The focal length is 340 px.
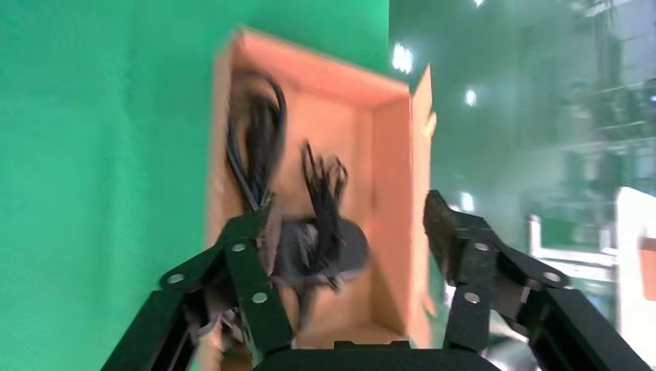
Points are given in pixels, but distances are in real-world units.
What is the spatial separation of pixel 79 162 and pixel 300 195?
0.173 meters

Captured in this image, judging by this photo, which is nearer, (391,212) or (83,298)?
(83,298)

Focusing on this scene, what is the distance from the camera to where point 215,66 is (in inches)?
11.46

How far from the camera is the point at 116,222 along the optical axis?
0.779 feet

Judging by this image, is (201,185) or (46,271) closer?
(46,271)

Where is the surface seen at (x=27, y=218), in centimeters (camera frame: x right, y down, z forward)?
(-19.0, 1.8, 20.9)

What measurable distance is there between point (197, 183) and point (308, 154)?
0.353 feet

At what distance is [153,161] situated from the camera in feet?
0.837

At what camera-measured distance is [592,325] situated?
0.266 feet

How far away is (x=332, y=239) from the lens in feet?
0.977

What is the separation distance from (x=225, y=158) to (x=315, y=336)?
0.188 metres

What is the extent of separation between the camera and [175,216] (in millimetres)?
261

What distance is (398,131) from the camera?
0.357m

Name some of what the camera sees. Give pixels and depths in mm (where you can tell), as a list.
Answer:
- power cord (255, 147)
- box (391, 163): 361 mm
- mouse (321, 251): 289 mm

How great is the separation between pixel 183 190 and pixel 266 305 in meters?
0.209

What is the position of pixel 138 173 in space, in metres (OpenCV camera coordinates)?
(-0.142, -0.012, 0.248)

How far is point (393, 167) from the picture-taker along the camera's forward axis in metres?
0.358
